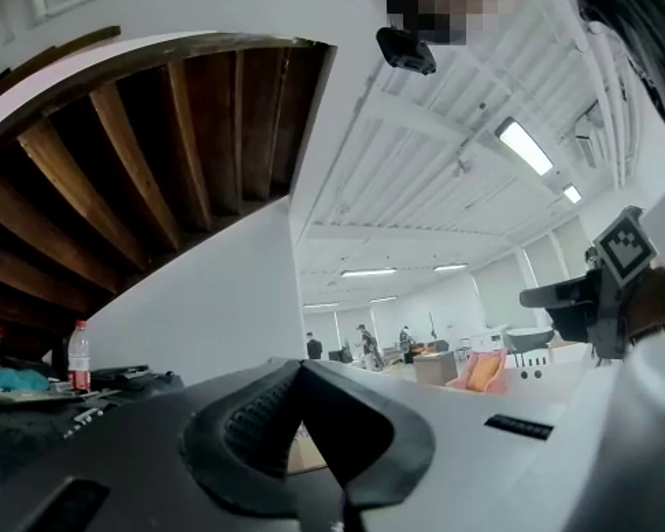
Operator: Please compare point 161,277 and point 466,244 and say which is nearer to the camera.
(1) point 161,277
(2) point 466,244
Robot: (1)
Operator: which of point 454,99 and point 396,321 does the camera see from farther away
(1) point 454,99
(2) point 396,321
Robot: (2)
Operator: I'd like the distance from the camera to point 425,252.
(1) 1.87 m
(2) 8.99 m
(3) 4.10 m
(4) 19.68 m
Robot: (3)
Operator: How much distance separates the camera from point 344,317?
(1) 11.20 m
(2) 5.42 m
Robot: (2)
Operator: What's the camera's distance to point 414,339?
(1) 5.30 m
(2) 9.17 m
Robot: (1)
Operator: How far is it from point 344,317 over to point 454,99?
(1) 3.11 m
(2) 4.98 m
(3) 12.71 m
(4) 7.95 m
Robot: (2)
